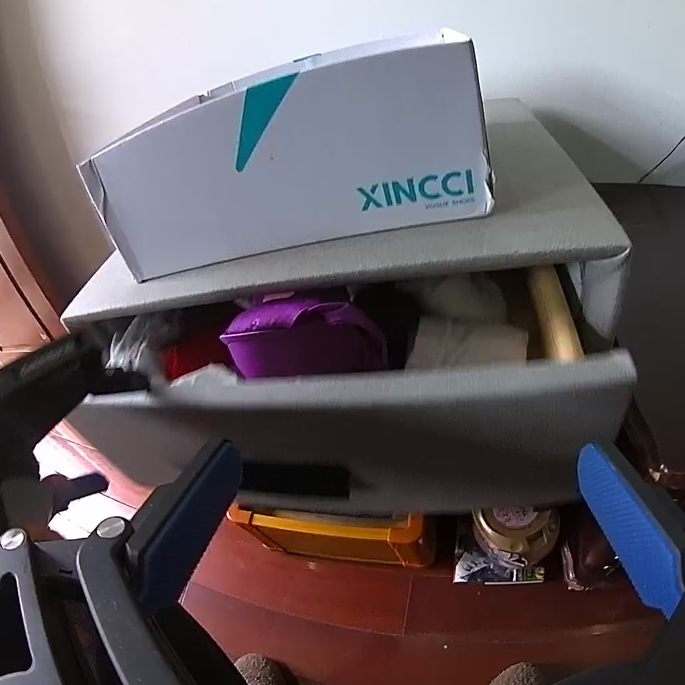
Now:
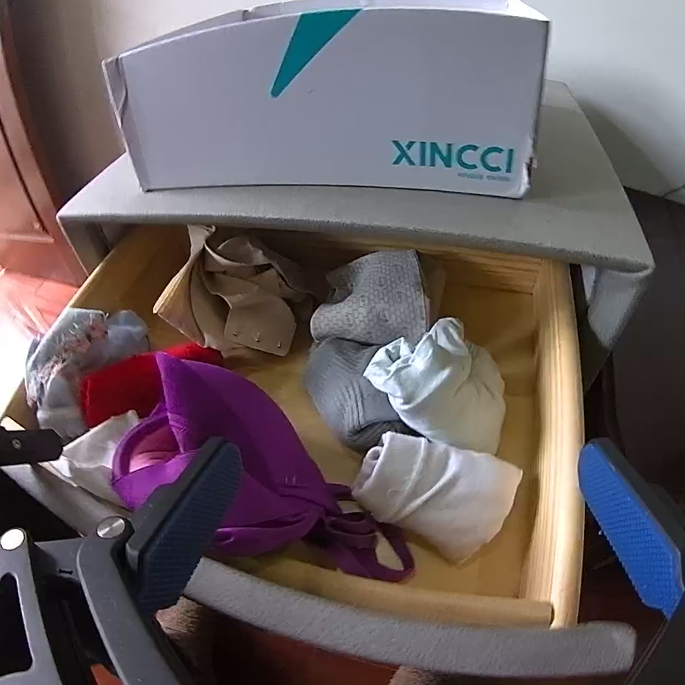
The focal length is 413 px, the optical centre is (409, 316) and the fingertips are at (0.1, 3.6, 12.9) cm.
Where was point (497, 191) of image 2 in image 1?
[465, 213]
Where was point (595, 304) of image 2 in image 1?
[587, 299]
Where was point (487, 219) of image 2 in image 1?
[461, 242]
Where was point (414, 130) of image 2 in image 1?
[375, 174]
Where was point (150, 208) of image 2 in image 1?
[147, 297]
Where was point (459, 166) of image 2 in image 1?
[424, 198]
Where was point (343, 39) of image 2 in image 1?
[290, 103]
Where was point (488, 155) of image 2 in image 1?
[448, 181]
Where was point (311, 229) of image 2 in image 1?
[299, 286]
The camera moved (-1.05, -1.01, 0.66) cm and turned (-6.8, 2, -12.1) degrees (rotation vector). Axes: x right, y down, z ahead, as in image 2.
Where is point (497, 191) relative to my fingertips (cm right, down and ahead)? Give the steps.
In image 1: (465, 213)
Lens distortion: too large to triangulate
Depth by eye ≈ 23.6 cm
Right of the camera ≈ 5.3 cm
Down from the camera ≈ -7.5 cm
From the fingertips = (right, down, depth) − fingertips = (5.3, -7.5, 23.6) − (0.1, 3.6, 12.9) = (5.2, -11.1, 10.7) cm
Between the fingers? no
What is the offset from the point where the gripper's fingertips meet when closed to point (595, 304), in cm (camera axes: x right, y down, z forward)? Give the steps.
In image 1: (587, 299)
Lens distortion: too large to triangulate
Depth by eye ≈ 25.5 cm
Right of the camera ≈ 12.4 cm
Down from the camera ≈ -0.8 cm
From the fingertips = (right, down, depth) − fingertips = (12.4, -0.8, 25.5) − (0.1, 3.6, 12.9) = (12.3, -4.4, 12.6) cm
Between the fingers? no
